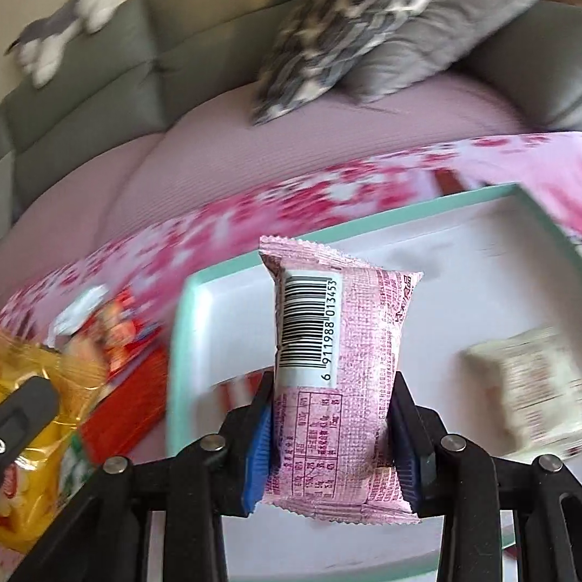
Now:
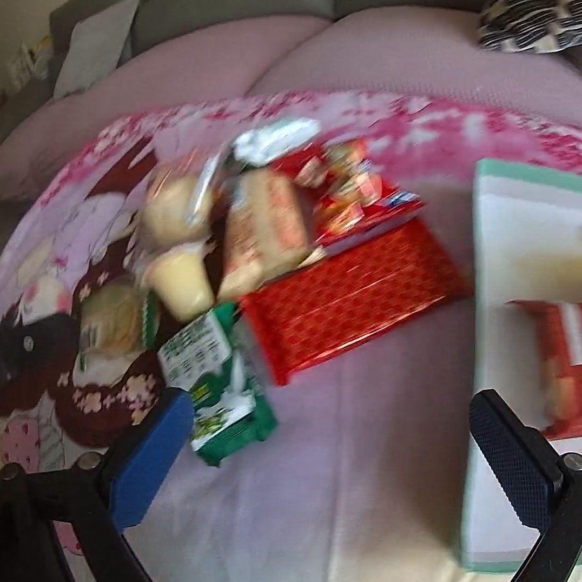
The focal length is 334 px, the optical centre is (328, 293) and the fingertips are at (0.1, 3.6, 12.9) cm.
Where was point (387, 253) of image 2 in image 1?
[140, 378]
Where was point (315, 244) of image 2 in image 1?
[106, 382]
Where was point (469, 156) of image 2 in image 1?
[211, 261]
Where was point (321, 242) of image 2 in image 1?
[108, 380]
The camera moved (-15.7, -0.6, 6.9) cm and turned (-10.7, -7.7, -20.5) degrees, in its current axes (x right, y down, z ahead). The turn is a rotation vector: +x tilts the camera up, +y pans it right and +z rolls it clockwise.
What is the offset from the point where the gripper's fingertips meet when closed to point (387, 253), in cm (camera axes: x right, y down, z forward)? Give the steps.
In image 1: (140, 378)
Lens distortion: too large to triangulate
Estimated depth ~ 18.7 cm
Right of the camera = (x - centre x) * depth / focal length = (387 - 328) * 18.7 / 334 = 3.3 cm
Down from the camera = (y - centre y) * depth / focal length = (253 - 293) * 18.7 / 334 = -2.2 cm
Offset = (right, down, depth) - fingertips = (3.3, -2.2, 18.7) - (0.1, 3.6, 12.9) = (3.2, -5.8, 5.8) cm
Between the fingers? no
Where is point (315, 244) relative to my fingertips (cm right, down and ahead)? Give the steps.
In image 1: (106, 382)
Lens distortion: too large to triangulate
Estimated depth ~ 19.2 cm
Right of the camera = (x - centre x) * depth / focal length = (315 - 328) * 19.2 / 334 = -0.7 cm
Down from the camera = (y - centre y) * depth / focal length = (244 - 293) * 19.2 / 334 = -2.8 cm
Offset = (right, down, depth) - fingertips = (-0.7, -2.8, 19.2) - (0.1, 3.6, 12.9) = (-0.8, -6.4, 6.3) cm
Between the fingers? no
